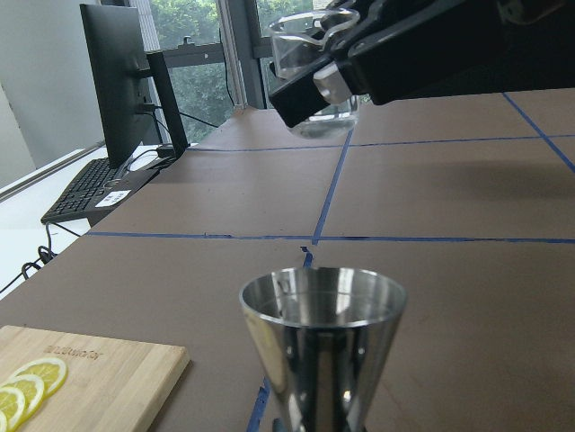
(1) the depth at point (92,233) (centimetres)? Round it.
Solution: 71 centimetres
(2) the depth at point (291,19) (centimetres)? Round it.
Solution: 21 centimetres
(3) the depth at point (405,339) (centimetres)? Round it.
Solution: 41 centimetres
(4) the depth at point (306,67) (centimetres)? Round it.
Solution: 20 centimetres
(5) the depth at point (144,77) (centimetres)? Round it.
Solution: 108 centimetres
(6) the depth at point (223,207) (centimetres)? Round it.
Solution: 73 centimetres
